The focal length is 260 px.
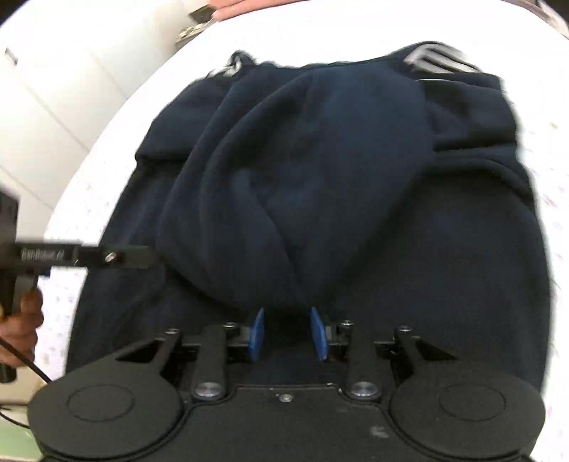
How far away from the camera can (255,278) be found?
17.4 cm

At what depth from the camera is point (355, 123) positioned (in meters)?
0.207

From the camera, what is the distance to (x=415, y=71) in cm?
24.6

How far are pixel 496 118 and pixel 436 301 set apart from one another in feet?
0.676

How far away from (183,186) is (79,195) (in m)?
0.456

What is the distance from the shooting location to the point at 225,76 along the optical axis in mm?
343

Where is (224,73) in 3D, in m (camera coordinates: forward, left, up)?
(0.350, 0.106, 0.290)

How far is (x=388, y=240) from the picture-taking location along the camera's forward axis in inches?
7.95

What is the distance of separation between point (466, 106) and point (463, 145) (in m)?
0.063

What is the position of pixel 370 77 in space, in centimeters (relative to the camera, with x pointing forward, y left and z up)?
(23.5, -8.9, 19.1)

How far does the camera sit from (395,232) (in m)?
0.203

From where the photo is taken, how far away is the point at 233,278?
178 millimetres

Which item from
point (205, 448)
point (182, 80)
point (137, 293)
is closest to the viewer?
point (205, 448)

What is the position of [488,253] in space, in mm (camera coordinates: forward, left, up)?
(183, -174, -2)

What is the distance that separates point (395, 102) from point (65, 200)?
707 millimetres

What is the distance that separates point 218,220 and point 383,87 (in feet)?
0.711

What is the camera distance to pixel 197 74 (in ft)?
1.765

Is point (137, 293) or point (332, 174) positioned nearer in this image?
point (332, 174)

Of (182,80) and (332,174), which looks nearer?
(332,174)

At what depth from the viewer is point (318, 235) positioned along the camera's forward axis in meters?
0.180

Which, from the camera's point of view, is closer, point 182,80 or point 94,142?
point 182,80

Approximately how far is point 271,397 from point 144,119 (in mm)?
653

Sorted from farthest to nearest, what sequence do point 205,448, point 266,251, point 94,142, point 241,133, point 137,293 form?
point 94,142, point 137,293, point 241,133, point 266,251, point 205,448
